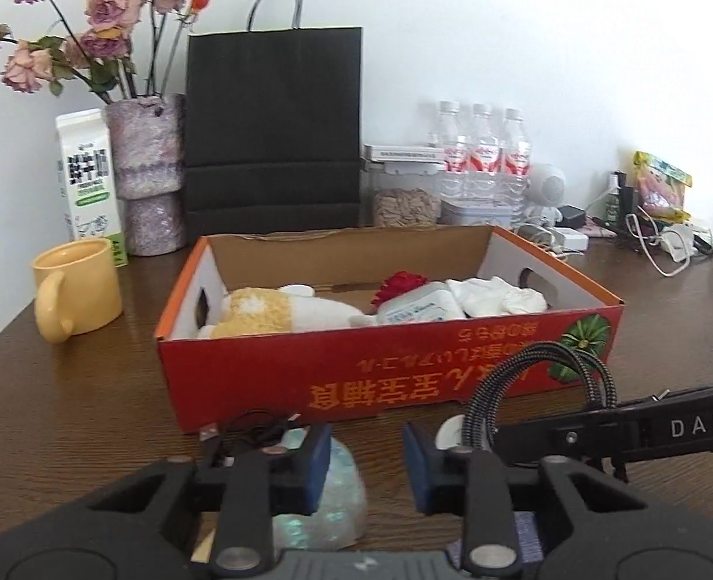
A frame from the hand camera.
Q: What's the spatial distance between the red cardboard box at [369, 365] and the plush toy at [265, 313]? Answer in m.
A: Best guess: 0.09 m.
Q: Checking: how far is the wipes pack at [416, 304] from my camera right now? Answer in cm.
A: About 32 cm.
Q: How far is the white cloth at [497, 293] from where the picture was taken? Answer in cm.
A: Close to 34 cm.
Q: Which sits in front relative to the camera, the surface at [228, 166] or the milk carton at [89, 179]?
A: The milk carton at [89, 179], by the look of it.
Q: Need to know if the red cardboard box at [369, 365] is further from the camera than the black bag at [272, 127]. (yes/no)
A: no
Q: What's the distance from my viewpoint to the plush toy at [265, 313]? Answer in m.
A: I'd estimate 0.31 m.
